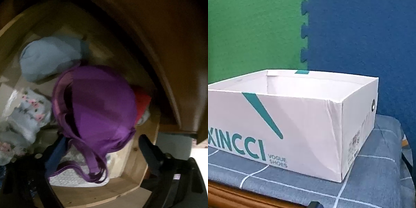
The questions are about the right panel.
1. How far is the blue checked cloth near (370,186) away from pixel (350,10)? In cm, please. Round it. Reply in plain English.
Approximately 47 cm.
2. Estimate how far from the lens pixel (269,95) is. In cm, please. Round it. Reply in plain English.
It's about 28 cm away.
3. How far from the camera would you say the blue checked cloth near (370,186) is? In cm, please. Round it. Reply in plain English.
Depth: 26 cm.
4. depth check: the white shoe box near (287,124) vs pixel (209,31), which is farther
Reply in plain English.
The farther one is pixel (209,31).
5. Which of pixel (412,69) and pixel (293,140) is at the greater distance from the camera? Reply in plain English.
Pixel (412,69) is the more distant one.
6. Quick one: depth of pixel (271,109)? In cm, please. Round it. Reply in plain English.
Roughly 29 cm from the viewpoint.
7. How far is pixel (209,31) to the white shoe box near (287,124)? In cm, please. Round it. Reply in plain English.
Looks like 77 cm.
8. Which is farther from the spot the photo was taken from, pixel (275,35) or pixel (350,10)? Reply in plain English.
Pixel (275,35), it's more distant.
